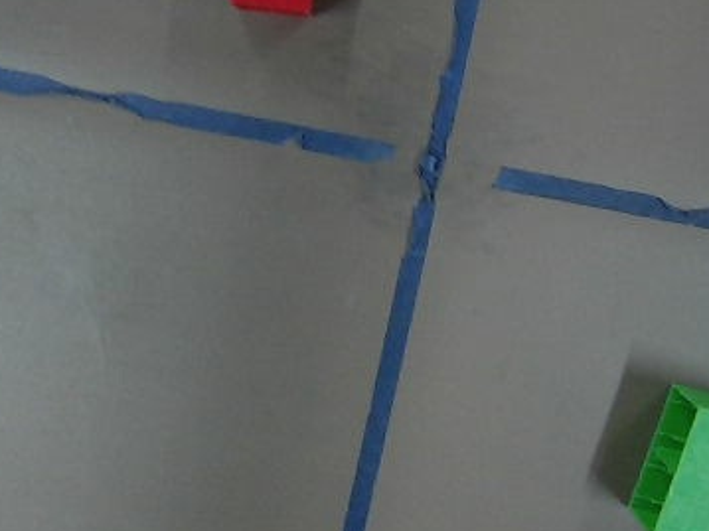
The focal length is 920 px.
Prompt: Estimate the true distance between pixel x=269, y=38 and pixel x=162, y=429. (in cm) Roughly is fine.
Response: I'd say 18 centimetres.

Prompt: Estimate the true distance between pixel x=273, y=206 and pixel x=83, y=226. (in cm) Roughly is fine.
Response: I'd say 8 centimetres.

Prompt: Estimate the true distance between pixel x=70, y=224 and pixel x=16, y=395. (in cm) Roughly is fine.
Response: I'd say 8 centimetres.

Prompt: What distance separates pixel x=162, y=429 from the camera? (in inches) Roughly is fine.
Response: Maybe 16 inches.

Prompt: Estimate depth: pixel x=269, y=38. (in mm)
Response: Its depth is about 381 millimetres.

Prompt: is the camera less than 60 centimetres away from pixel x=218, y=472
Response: Yep.

